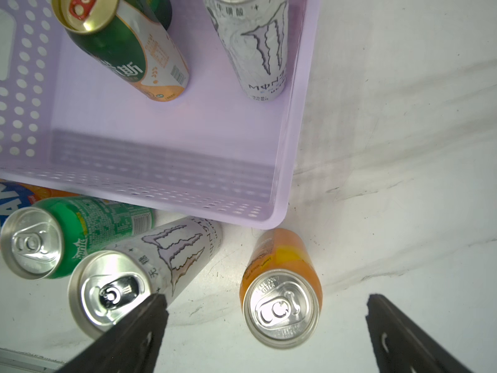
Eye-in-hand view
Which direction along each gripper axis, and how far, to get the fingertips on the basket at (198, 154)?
Left by 3.5 in, up by 0.1 in, forward by 7.6 in
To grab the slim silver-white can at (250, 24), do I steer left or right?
Left
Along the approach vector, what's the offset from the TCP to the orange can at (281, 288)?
Roughly 1.6 in
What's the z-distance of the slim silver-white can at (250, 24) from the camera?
Roughly 5.2 in
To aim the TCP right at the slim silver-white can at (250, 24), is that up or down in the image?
Up
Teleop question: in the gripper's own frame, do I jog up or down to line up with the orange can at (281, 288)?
Down
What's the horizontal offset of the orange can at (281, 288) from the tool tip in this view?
Right by 0.4 in
